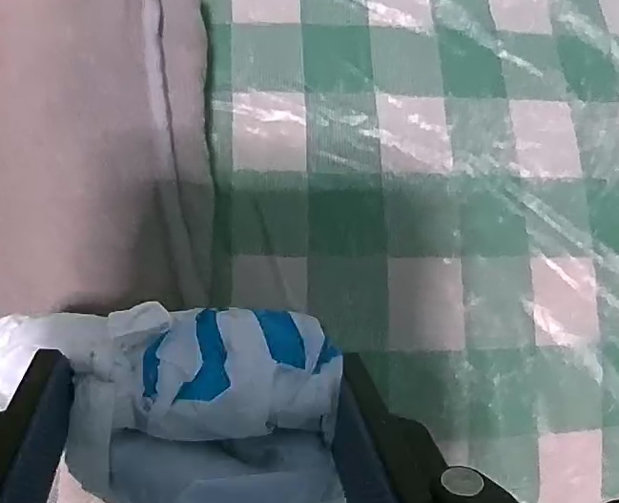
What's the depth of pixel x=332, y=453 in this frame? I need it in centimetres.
approximately 10.8 centimetres
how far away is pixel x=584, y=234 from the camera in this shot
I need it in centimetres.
approximately 22.5 centimetres
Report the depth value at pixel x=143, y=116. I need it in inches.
approximately 7.4 inches
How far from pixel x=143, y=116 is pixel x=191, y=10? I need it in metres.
approximately 0.047 metres
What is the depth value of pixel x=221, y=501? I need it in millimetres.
approximately 100 millimetres
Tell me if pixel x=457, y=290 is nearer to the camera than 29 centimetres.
yep
